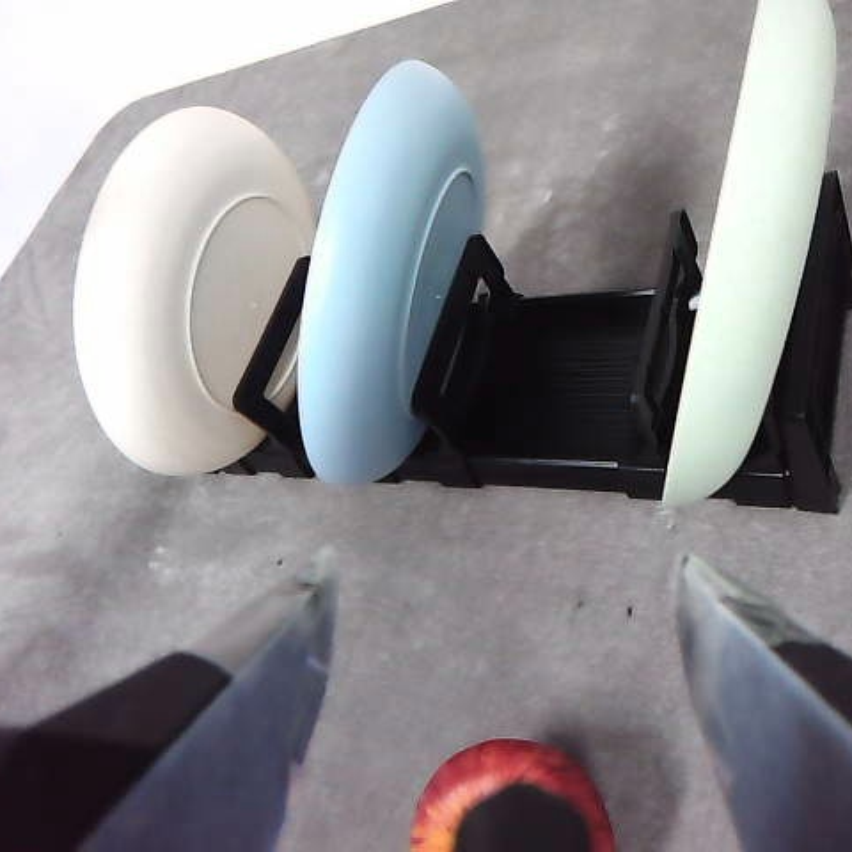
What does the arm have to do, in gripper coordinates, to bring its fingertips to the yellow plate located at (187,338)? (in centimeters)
The fingertips will meet the yellow plate located at (187,338) after a gripper-frame move of 16.2 cm to the left, 3.4 cm down and 28.0 cm forward.
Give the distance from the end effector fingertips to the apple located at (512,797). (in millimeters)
The gap is 175 mm.
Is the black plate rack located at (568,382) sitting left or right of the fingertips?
Right, as far as I can tell.
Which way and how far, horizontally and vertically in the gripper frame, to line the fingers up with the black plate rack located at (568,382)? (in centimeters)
The gripper should go 3.3 cm to the right and 6.3 cm down.
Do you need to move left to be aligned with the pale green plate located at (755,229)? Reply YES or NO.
NO
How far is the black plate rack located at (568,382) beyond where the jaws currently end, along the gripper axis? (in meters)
Looks like 0.295 m.
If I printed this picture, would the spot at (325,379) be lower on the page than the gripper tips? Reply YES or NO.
NO.
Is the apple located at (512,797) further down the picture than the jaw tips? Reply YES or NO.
YES.
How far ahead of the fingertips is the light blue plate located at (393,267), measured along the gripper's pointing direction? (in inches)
Something like 7.5 in.
